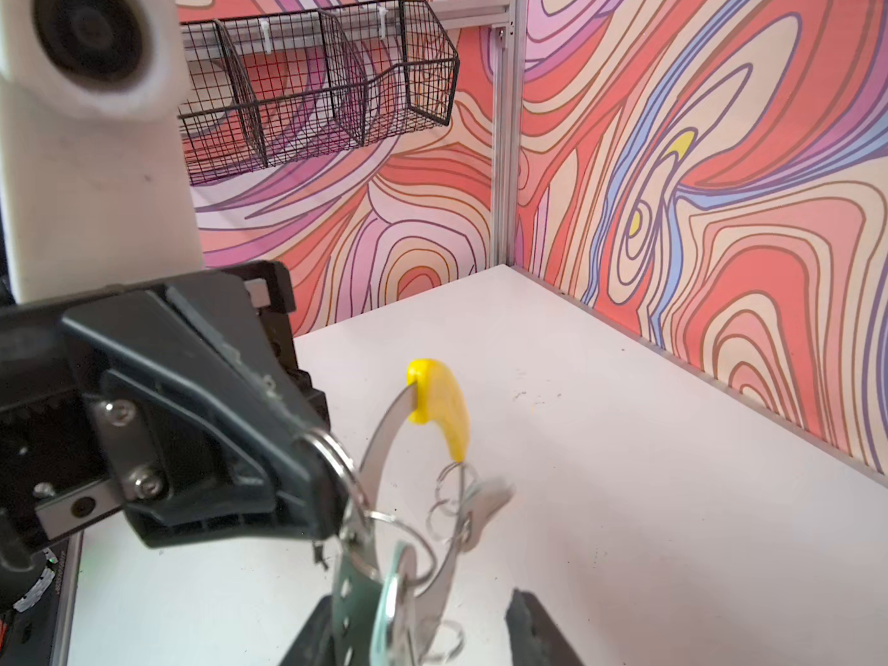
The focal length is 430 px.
Which direction and how far sideways to align the fingertips with the pale translucent tag @ (x=385, y=627)?
=> 0.6 cm left
